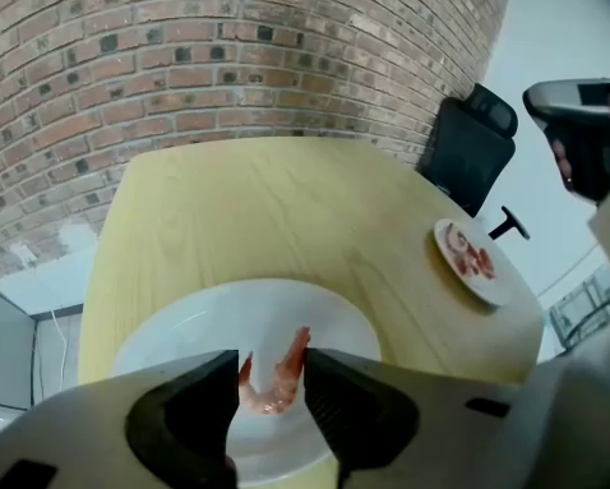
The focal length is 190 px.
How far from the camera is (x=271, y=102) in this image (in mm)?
501

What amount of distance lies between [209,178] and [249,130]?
1.256 feet

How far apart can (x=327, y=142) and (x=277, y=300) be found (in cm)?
43.2

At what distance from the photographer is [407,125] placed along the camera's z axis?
0.824m

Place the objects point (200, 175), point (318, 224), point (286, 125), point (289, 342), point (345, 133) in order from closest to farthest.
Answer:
point (289, 342) → point (318, 224) → point (200, 175) → point (286, 125) → point (345, 133)

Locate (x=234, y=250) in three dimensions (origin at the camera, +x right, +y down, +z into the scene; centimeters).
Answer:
(-6.6, 0.6, 17.3)

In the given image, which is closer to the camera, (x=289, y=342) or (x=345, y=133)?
(x=289, y=342)

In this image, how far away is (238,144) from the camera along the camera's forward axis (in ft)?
1.152

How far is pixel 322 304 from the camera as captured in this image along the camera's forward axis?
0.458 feet

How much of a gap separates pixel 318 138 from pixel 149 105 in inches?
17.46

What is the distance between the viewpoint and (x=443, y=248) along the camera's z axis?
0.773ft

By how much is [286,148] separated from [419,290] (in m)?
0.338

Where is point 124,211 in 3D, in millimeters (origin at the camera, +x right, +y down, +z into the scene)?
(-222, -46, 176)

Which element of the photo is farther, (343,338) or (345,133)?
(345,133)

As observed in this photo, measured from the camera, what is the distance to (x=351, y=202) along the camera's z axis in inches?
10.78

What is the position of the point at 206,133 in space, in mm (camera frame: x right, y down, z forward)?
(-275, -331, 471)

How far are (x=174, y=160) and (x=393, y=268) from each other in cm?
37.3

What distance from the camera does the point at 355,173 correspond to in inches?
13.77

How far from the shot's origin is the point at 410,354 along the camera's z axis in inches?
5.57

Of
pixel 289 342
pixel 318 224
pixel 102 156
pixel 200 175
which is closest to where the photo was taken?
pixel 289 342

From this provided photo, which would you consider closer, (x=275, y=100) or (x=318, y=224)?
(x=318, y=224)

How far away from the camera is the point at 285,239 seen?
197 mm

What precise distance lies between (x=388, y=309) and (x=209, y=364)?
15.4 cm
